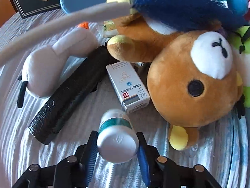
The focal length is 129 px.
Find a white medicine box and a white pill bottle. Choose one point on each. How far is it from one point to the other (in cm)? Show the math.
White medicine box: at (127, 85), depth ≈ 14.4 cm
White pill bottle: at (116, 138), depth ≈ 9.6 cm
Offset across the image ≈ 4.7 cm
Depth offset = 14.4 - 9.6 = 4.8 cm
Straight-line distance = sqrt(offset across the image^2 + depth offset^2) = sqrt(4.7^2 + 4.8^2) = 6.7 cm
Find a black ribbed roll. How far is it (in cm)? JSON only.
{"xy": [70, 92], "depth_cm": 15.0}
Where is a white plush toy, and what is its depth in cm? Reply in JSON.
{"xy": [52, 64], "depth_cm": 14.4}
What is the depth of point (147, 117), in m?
0.16
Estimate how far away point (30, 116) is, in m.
0.16
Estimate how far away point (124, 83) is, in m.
0.14
